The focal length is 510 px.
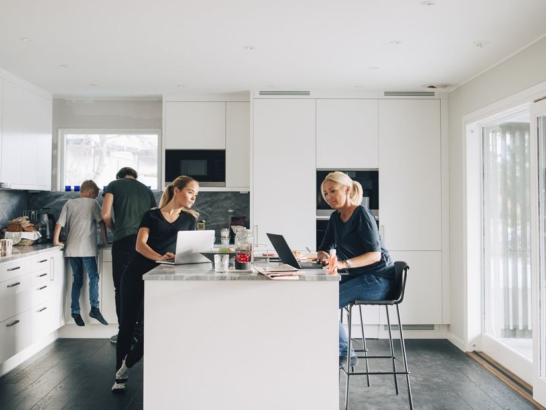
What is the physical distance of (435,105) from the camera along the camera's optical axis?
514 cm

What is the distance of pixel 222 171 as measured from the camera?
5369 millimetres

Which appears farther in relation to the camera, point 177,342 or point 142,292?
point 142,292

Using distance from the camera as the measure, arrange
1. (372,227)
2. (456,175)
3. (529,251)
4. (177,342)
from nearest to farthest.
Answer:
(177,342) → (372,227) → (529,251) → (456,175)

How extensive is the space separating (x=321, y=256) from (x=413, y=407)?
45.3 inches

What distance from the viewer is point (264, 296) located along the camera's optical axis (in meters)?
2.76

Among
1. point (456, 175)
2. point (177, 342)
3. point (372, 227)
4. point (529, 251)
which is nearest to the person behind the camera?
point (177, 342)

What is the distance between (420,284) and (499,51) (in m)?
2.34

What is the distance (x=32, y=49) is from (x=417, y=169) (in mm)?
3589

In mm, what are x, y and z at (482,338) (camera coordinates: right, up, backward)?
(1901, -1210, -4601)

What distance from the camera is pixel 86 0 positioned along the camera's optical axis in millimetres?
2912

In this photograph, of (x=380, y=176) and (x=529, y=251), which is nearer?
(x=529, y=251)

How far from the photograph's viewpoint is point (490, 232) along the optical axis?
4.57 m

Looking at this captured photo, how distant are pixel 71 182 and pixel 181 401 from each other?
362 centimetres

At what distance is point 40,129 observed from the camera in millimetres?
5118

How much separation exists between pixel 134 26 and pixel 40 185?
2.53m

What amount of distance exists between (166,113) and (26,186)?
1.53 meters

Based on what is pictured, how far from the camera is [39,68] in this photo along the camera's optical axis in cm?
436

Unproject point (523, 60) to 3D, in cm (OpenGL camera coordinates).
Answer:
(181, 104, -368)

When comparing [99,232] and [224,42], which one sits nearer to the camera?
[224,42]

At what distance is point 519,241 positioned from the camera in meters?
4.10

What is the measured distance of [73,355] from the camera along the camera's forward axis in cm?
449

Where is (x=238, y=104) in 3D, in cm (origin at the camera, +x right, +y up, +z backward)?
(-36, 105, -536)
